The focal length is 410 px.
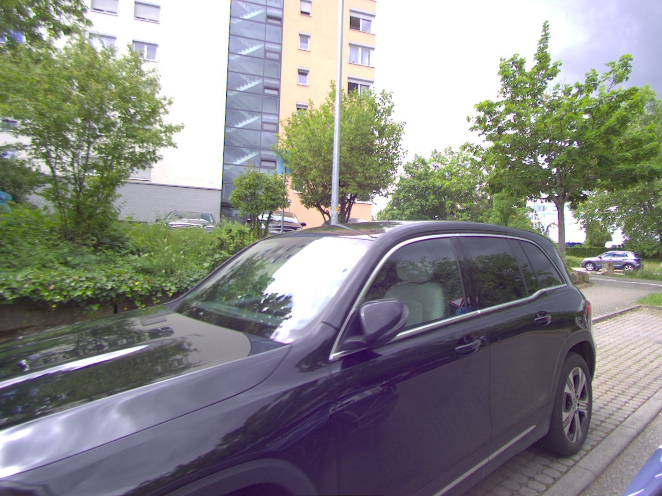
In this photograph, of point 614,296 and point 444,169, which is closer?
point 614,296

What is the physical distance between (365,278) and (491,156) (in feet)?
47.6

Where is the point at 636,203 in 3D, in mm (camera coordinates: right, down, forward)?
(31291, -4391, 41106)

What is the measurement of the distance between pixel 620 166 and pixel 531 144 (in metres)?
3.35

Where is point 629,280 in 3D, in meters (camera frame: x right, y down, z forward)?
(11.96, 1.25, 16.11)

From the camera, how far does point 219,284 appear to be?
2.79 metres

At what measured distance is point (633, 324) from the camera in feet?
25.3

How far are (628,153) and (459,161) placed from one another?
4959 cm

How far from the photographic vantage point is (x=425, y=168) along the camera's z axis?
204ft

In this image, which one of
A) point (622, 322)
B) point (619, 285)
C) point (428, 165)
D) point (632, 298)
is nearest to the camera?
point (622, 322)

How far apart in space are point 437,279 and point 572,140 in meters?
17.3

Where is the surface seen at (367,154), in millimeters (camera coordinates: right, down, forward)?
(827, -2038, 9276)

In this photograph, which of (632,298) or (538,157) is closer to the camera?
(632,298)

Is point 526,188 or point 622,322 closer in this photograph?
point 622,322

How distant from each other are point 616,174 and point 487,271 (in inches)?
714

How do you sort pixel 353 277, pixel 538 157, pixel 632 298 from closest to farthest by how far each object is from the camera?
pixel 353 277
pixel 632 298
pixel 538 157

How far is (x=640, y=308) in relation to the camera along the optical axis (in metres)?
9.89

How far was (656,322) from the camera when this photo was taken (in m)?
7.92

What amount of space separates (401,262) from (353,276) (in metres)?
0.59

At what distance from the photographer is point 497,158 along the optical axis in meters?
15.8

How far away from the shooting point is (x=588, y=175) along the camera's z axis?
17.6m

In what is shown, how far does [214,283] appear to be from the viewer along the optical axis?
269cm

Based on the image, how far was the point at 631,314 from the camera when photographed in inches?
348
